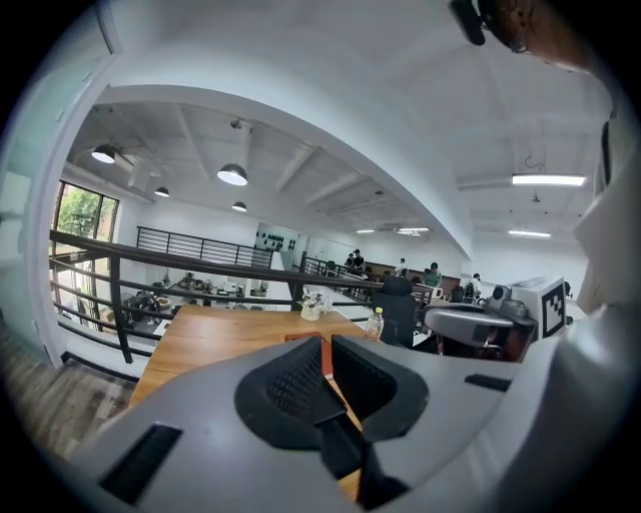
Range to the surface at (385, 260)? 6.43 meters
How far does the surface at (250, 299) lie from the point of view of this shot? 1.00 meters
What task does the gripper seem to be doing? Handling a reddish-orange object at a table
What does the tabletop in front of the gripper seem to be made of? It seems to be made of wood.
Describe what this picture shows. A fisheye view from a grey gripper with black fingers shows a table beside a dark railing, with a large white-walled workspace and several people in the background.
